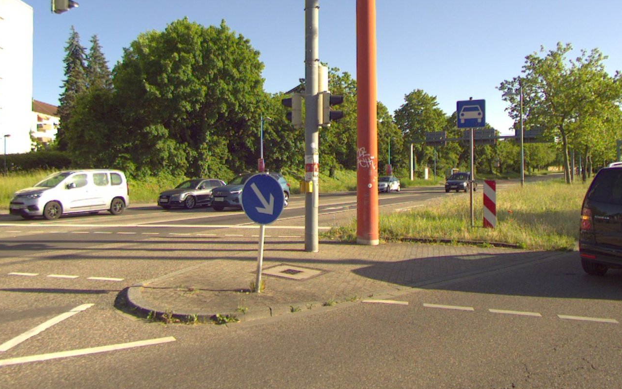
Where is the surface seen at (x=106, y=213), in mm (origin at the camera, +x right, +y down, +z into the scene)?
(-8250, 732, 18764)

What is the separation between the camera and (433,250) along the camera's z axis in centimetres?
902

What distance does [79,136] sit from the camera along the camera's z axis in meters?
32.8

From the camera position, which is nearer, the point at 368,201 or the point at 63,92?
the point at 368,201

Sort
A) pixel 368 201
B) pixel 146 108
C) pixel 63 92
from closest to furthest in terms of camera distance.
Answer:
pixel 368 201
pixel 146 108
pixel 63 92

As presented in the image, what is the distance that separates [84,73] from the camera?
6274 cm

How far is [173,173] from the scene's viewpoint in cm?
3693

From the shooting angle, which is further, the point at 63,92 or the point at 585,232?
the point at 63,92

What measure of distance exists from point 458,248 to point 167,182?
29.5 meters

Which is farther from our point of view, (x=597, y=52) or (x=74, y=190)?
(x=597, y=52)

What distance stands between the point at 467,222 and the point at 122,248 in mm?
7113

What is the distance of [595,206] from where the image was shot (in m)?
6.43

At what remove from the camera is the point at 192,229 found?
12233 mm

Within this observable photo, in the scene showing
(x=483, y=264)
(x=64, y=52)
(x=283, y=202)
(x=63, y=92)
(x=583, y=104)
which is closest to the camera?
(x=283, y=202)

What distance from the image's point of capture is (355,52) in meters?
9.82

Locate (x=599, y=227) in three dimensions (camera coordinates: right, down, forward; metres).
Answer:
(3.64, 0.39, 6.47)

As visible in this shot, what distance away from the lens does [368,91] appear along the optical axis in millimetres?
9868

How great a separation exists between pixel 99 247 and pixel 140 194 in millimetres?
21615

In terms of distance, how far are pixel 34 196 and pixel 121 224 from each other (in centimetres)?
476

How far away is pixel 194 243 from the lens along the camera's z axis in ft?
31.8

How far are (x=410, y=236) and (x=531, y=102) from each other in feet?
113

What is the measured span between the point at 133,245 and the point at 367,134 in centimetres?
520

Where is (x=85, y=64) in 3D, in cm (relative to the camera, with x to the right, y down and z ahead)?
(-3051, -1682, 6169)
